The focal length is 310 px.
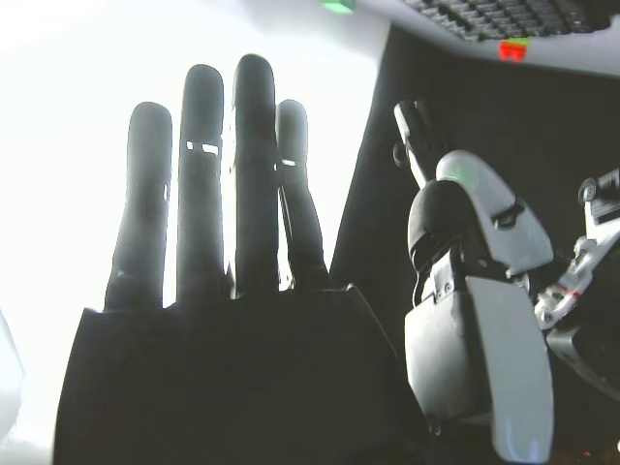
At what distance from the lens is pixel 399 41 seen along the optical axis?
0.52 meters

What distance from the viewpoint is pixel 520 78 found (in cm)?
51.9

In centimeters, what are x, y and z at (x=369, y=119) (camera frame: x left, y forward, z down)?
(-10.3, 54.7, -23.2)

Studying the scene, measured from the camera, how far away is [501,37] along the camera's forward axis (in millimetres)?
307

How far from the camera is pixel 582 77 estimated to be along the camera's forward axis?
1.542 ft

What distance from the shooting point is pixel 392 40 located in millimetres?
513

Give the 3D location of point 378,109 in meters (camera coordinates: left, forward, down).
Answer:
(-0.119, 0.546, -0.249)

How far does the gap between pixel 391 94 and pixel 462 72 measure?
0.15 metres

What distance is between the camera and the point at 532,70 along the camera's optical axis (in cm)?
50.5

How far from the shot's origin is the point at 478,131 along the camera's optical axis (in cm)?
56.1

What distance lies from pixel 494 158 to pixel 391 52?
262mm

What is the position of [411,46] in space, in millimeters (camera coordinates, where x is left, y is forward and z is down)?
(-176, 531, -359)

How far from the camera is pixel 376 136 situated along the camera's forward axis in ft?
1.84

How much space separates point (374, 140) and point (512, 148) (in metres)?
0.25

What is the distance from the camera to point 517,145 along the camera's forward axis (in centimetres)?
53.5
